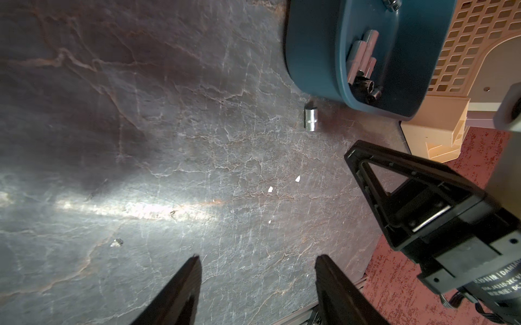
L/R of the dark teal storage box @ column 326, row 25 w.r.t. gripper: right
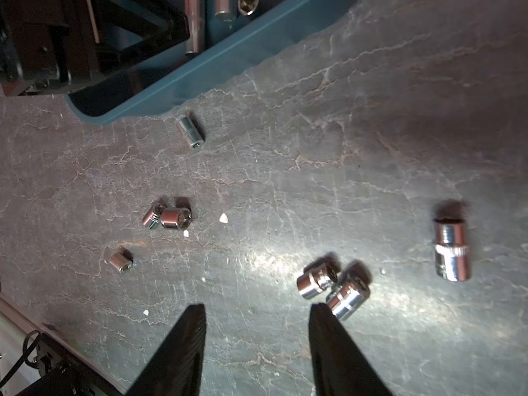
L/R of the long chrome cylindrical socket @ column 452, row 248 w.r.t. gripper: right
